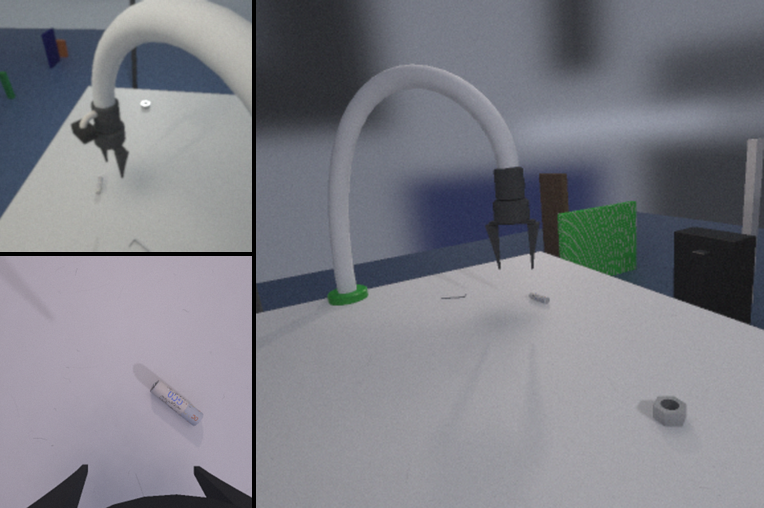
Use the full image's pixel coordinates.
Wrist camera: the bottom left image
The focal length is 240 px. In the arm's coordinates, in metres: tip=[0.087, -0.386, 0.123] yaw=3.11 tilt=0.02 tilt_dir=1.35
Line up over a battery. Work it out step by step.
Battery: pixel (176, 403)
Spot straight below the gripper: (135, 433)
Offset right in the picture ≈ 0.035 m
Offset up in the picture ≈ 0.031 m
Picture right, in the arm's axes = (cos(yaw), sin(yaw)) = (cos(3.11), sin(3.11)) = (-1.000, 0.032)
Picture up, in the arm's axes = (-sin(yaw), cos(yaw)) = (-0.032, -1.000)
Move = offset right × picture right + offset up × picture up = 0.035 × (-1.000, 0.032) + 0.031 × (-0.032, -1.000) = (-0.036, -0.030) m
New position = tip + move = (0.087, -0.386) + (-0.036, -0.030) = (0.051, -0.416) m
Distance to move = √((-0.036)² + (-0.030)²) = 0.047 m
Already lined up (within 0.02 m)? 0.047 ≥ 0.02, so no
